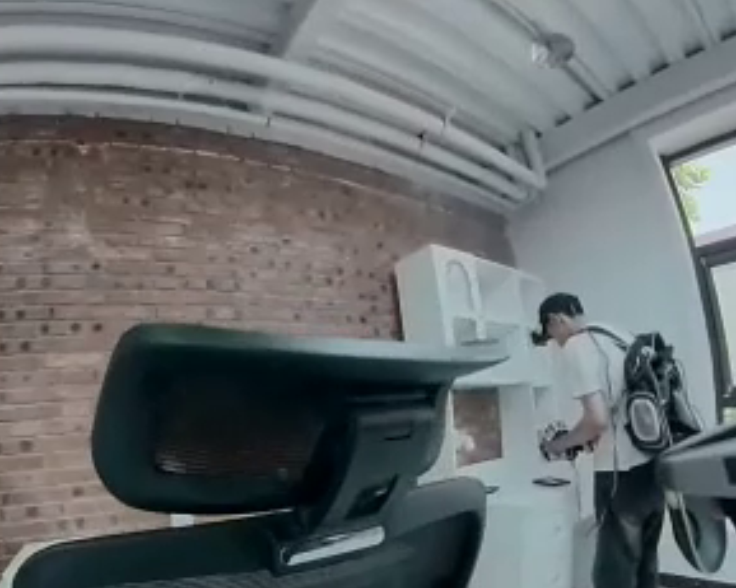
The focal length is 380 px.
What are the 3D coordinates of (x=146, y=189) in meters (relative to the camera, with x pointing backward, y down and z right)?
(-1.511, -0.492, -0.899)

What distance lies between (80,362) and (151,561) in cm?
124.7

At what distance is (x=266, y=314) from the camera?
5.388ft

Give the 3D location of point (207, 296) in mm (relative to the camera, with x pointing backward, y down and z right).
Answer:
(-1510, -12, -646)

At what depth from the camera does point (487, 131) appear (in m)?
2.732

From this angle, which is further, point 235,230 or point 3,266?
point 235,230

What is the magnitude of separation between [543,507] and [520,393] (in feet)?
2.901

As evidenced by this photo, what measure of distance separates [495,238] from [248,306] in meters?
2.029

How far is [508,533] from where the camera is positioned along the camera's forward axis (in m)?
1.358

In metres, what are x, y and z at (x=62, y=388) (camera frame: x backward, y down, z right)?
(-1.053, 0.267, -1.057)

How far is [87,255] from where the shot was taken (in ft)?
4.178

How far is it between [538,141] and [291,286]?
7.295ft

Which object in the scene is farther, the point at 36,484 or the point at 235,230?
the point at 235,230

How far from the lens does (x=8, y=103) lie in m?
1.223

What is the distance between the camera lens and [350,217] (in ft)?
6.991

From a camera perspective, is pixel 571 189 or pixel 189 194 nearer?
pixel 189 194

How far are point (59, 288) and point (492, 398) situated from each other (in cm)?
234.1

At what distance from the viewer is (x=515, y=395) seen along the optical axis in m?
2.247

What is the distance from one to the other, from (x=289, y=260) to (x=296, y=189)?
413 millimetres

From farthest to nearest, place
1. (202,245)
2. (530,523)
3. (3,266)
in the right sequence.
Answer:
(202,245) > (530,523) > (3,266)

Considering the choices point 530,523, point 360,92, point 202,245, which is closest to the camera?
point 530,523

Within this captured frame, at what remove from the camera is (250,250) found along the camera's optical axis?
1705 mm

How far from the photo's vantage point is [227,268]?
63.26 inches
